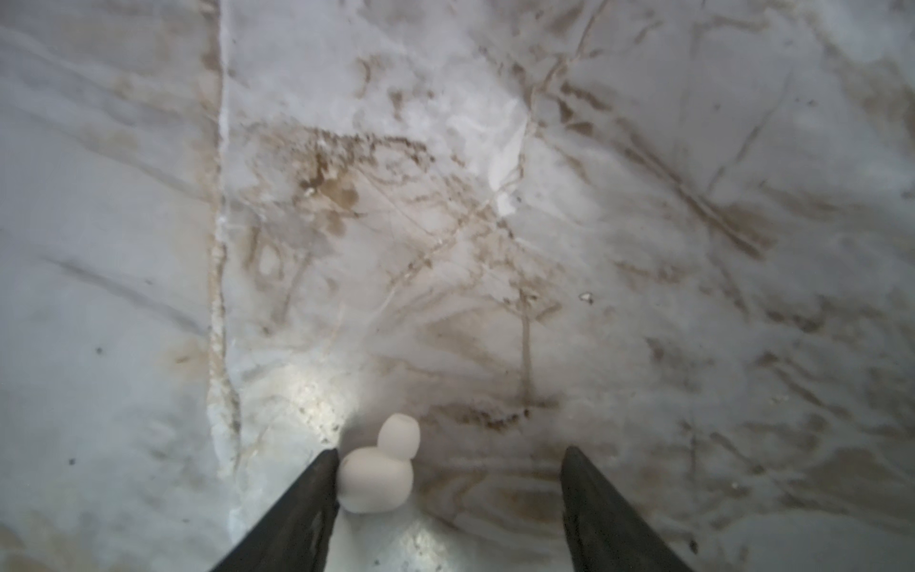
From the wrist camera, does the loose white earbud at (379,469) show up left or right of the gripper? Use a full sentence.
Measured against the claw, the loose white earbud at (379,469) lies left.
